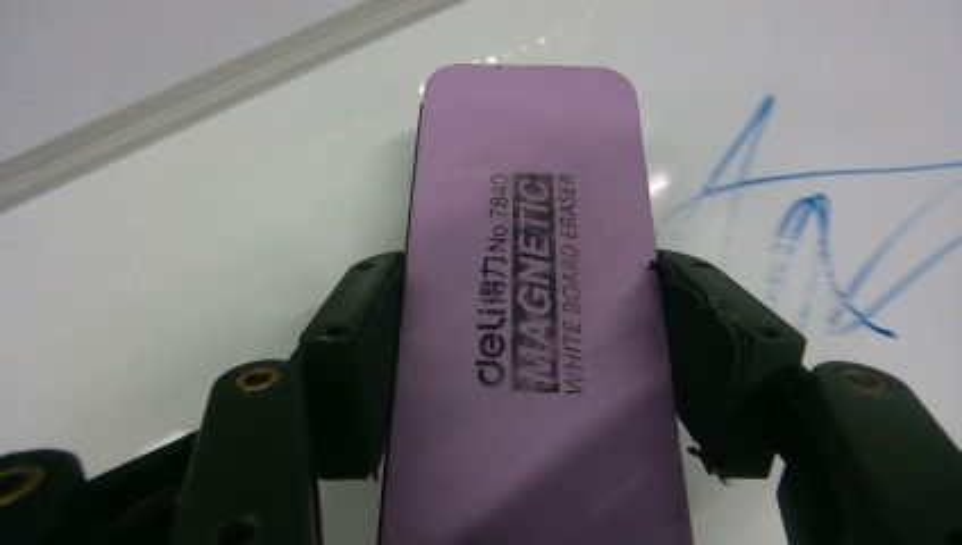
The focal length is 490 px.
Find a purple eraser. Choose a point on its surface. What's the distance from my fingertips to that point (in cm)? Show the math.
Where the fingertips would meet: at (523, 305), depth: about 11.4 cm
Purple eraser: at (536, 459), depth: about 7.6 cm
Ahead = object depth - fingertip depth = 7.6 - 11.4 = -3.8 cm
Right of the fingertips: about -0.1 cm
Down from the fingertips: about 2.1 cm
Total distance = sqrt(ahead^2 + right^2 + down^2) = sqrt((-3.8)^2 + (-0.1)^2 + 2.1^2) = 4.3 cm
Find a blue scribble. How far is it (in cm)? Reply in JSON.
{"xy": [806, 219], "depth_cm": 13.3}
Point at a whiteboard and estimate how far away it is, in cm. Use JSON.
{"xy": [175, 260], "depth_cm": 13.6}
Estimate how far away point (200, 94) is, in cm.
15.8
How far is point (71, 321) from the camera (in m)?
0.130
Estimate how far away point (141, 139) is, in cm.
15.2
